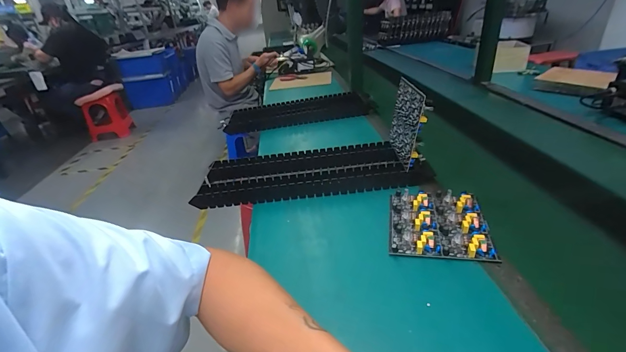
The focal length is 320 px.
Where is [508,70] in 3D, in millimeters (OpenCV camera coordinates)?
(685, -372, 1107)

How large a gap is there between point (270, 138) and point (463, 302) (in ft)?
2.120

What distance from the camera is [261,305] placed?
1.009 feet

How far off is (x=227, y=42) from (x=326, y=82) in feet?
2.446

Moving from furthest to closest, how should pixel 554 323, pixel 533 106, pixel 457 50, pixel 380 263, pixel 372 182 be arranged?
pixel 457 50 > pixel 533 106 > pixel 372 182 > pixel 380 263 > pixel 554 323

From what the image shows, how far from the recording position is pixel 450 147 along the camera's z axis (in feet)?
2.286

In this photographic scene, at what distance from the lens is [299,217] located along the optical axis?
53.2 cm

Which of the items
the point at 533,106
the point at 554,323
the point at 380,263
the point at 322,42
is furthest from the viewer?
the point at 322,42

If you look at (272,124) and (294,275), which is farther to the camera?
(272,124)

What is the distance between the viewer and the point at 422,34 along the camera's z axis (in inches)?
70.85

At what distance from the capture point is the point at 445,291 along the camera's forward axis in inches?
14.47

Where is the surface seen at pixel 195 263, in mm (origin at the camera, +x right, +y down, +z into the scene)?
(-125, 93, 337)

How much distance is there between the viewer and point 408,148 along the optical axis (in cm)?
55.0

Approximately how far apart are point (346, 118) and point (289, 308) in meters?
0.670

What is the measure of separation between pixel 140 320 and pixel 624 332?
0.504m

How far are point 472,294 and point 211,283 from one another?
0.292 m

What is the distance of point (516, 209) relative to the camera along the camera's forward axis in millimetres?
512

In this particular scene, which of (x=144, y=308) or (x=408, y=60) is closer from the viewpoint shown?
(x=144, y=308)

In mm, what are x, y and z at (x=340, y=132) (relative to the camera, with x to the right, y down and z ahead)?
(73, -117, 841)

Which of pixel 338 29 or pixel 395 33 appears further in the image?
pixel 395 33

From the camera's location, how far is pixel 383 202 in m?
0.524

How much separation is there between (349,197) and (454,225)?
179 mm

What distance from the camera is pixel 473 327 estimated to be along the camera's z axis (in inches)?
12.96
